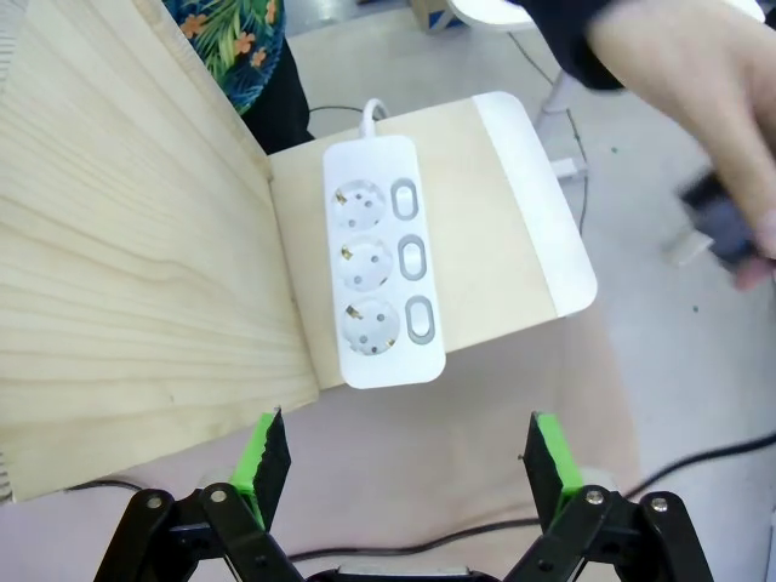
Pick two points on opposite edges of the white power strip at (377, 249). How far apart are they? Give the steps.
Real size: about 6.9 cm
Edge pixels: (330, 255), (428, 243)
Size in pixels = sqrt((428 - 330)^2 + (255 - 243)^2) = 99 px
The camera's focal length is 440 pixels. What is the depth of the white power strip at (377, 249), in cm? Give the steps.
Distance = focal length * real size / size in pixels = 440 * 6.9 / 99 = 30.7 cm
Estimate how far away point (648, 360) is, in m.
1.22
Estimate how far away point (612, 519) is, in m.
0.08
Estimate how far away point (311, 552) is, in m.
0.35
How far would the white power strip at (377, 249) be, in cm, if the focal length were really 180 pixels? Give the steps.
Distance = focal length * real size / size in pixels = 180 * 6.9 / 99 = 12.5 cm
